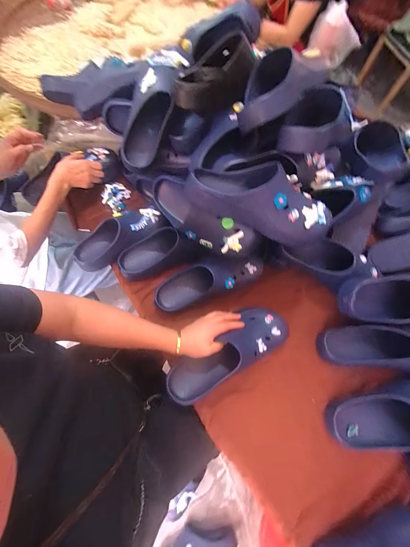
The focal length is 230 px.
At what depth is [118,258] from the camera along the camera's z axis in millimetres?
600

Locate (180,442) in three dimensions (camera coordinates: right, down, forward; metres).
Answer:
(-0.055, 0.363, 0.486)

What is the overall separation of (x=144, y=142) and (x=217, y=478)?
1233 mm

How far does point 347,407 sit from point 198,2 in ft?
6.079

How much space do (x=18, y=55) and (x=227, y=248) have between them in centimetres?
139.3

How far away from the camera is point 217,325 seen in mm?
500

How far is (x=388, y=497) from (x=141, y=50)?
1.281 m

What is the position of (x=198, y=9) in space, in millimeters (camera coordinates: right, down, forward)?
(-44, -1363, 1244)

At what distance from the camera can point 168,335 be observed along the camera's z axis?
0.472m

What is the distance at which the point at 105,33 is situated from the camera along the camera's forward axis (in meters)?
1.049

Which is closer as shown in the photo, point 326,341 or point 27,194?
point 326,341

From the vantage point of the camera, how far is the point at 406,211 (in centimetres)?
71.4

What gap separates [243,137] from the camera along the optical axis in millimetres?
554

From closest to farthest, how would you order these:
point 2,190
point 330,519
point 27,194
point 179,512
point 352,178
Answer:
point 330,519 → point 352,178 → point 27,194 → point 179,512 → point 2,190

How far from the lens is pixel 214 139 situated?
55.3 cm

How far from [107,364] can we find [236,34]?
75.5 centimetres

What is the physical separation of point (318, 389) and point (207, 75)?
707mm

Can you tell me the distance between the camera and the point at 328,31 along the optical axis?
847 mm

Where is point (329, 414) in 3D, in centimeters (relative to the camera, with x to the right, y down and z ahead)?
(26.2, 30.4, 50.9)

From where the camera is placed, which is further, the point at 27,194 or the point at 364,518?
the point at 27,194

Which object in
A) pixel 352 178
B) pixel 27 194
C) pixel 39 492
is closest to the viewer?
pixel 39 492

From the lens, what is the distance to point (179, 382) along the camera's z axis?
49.9cm

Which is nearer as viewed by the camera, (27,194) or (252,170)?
(252,170)
